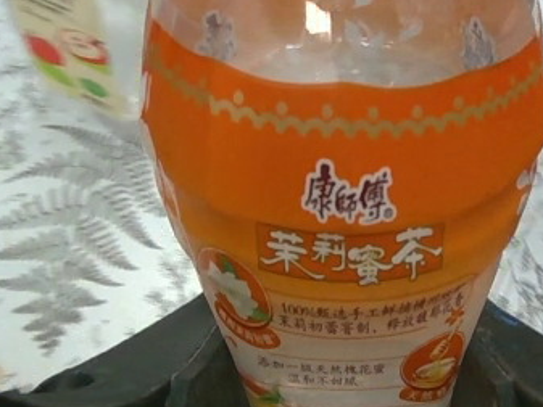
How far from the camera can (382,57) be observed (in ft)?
0.21

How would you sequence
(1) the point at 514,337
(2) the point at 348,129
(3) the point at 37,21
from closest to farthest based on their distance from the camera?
(2) the point at 348,129 → (1) the point at 514,337 → (3) the point at 37,21

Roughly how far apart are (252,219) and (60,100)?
1.263 feet

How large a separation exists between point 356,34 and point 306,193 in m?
0.02

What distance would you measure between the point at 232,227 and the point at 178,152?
11mm

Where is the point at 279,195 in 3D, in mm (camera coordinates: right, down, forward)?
(1, -1, 70)

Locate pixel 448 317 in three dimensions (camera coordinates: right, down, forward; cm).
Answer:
(2.4, 1.5, 8.3)

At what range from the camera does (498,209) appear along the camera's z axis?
7.5 cm

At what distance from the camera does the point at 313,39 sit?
0.220 feet

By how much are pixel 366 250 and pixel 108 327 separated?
0.32 meters

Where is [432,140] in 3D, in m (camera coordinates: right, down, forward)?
(0.017, -0.007, 0.066)

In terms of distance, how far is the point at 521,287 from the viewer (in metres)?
0.39

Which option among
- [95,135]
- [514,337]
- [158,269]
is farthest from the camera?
[95,135]

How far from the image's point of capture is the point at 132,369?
8.4cm

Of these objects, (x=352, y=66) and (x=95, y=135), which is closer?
(x=352, y=66)

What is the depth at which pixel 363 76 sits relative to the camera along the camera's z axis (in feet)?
0.21

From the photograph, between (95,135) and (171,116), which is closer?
(171,116)

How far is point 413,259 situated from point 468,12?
0.03 meters

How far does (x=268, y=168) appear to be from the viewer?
69mm

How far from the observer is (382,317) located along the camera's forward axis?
8.0 cm

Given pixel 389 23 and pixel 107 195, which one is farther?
pixel 107 195

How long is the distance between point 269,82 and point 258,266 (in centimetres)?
2.2

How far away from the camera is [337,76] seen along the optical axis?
6.5 centimetres
